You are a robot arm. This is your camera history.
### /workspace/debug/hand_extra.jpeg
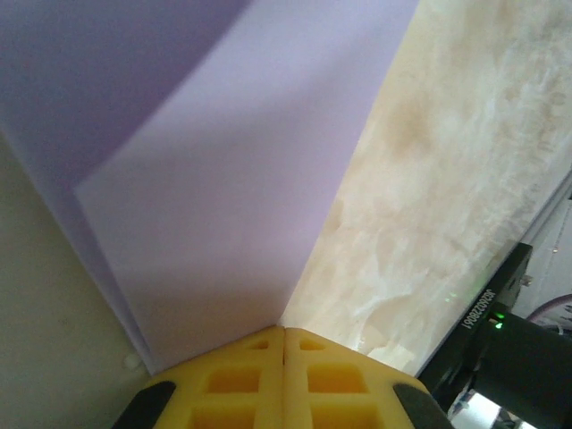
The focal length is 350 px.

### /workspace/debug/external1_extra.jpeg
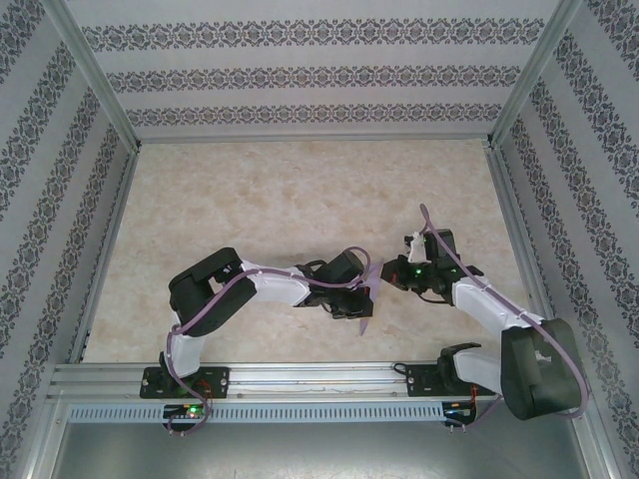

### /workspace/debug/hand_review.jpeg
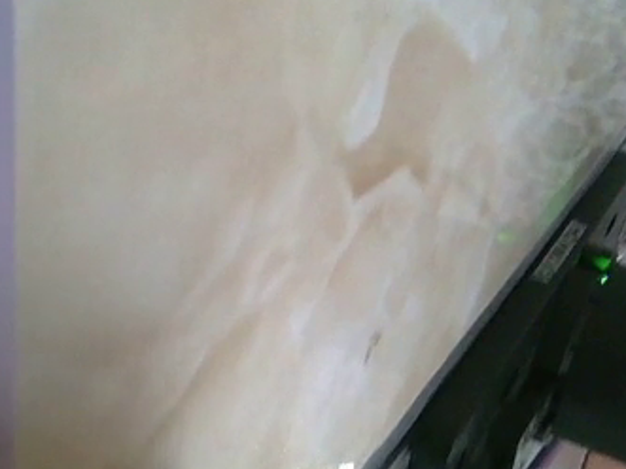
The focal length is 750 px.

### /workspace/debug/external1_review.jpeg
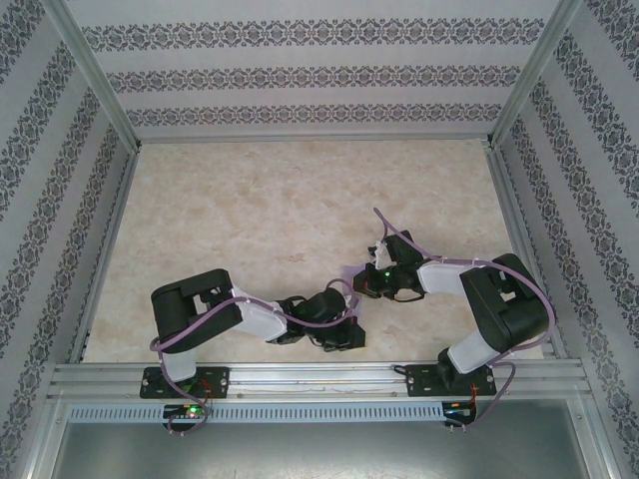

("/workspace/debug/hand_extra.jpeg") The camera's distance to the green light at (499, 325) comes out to 238 mm.
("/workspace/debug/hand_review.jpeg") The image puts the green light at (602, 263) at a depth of 255 mm.
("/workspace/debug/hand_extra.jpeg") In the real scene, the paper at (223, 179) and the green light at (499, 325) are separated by 248 mm, point to point.
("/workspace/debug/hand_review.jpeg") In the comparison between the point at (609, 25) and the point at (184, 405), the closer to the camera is the point at (184, 405).
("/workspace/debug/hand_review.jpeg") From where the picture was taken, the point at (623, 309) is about 241 mm away.
